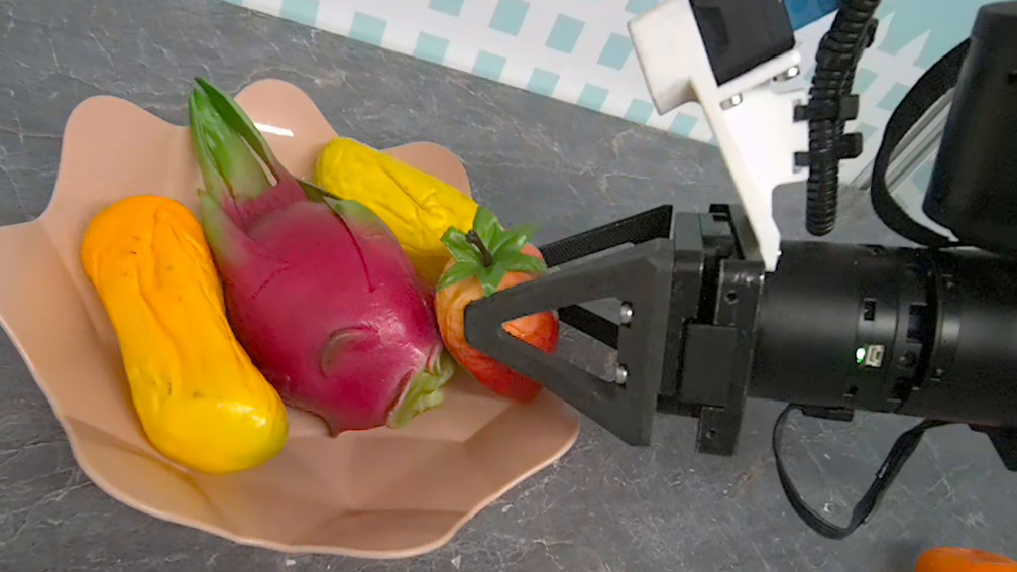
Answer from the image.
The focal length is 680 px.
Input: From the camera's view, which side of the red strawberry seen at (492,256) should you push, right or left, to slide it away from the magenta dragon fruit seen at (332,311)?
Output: Left.
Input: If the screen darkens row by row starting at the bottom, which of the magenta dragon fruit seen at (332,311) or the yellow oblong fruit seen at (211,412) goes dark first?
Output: The yellow oblong fruit.
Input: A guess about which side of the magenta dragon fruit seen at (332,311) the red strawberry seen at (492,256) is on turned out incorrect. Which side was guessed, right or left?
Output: Left.
